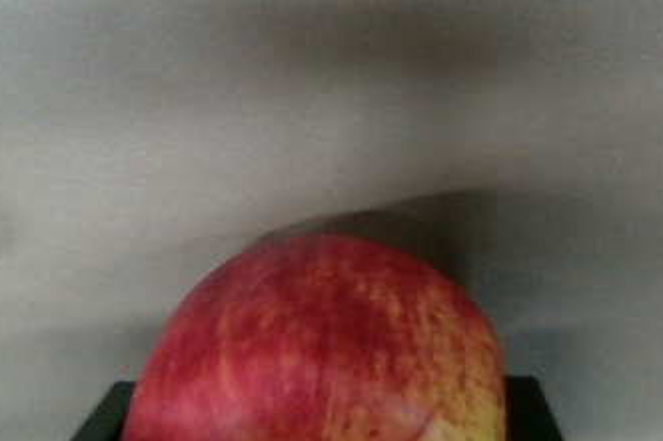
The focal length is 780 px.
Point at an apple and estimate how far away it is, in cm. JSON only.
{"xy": [314, 438], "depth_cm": 11.5}
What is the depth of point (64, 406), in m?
0.18
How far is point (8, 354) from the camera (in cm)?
17.7
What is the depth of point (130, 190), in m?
0.17
